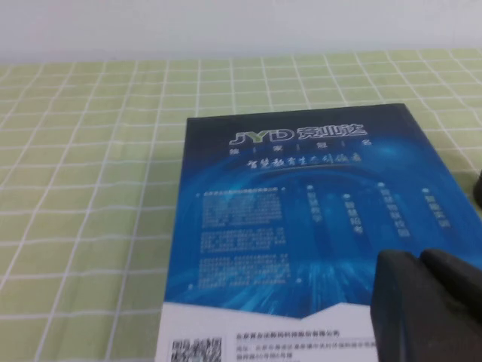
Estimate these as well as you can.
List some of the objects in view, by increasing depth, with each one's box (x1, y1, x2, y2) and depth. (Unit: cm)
blue brochure: [157, 104, 482, 362]; 32.3 cm
black object: [473, 172, 482, 208]; 42.8 cm

